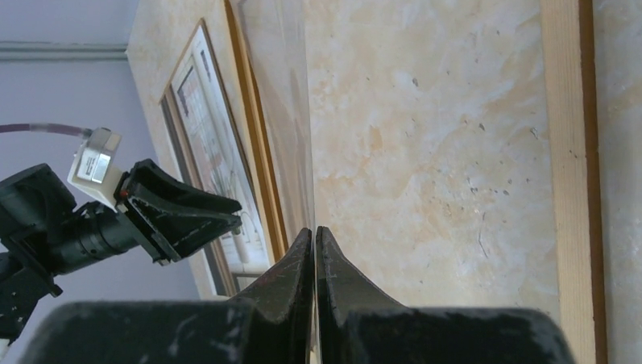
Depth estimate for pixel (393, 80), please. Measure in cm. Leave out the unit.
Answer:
25.5
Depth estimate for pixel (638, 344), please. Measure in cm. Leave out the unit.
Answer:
17.3
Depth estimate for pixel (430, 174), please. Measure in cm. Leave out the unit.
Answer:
24.8
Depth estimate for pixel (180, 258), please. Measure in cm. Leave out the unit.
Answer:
39.5
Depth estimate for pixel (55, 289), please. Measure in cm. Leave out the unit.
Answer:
36.4
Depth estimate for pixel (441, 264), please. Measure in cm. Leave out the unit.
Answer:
25.8
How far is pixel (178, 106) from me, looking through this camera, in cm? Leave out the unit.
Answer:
62.0
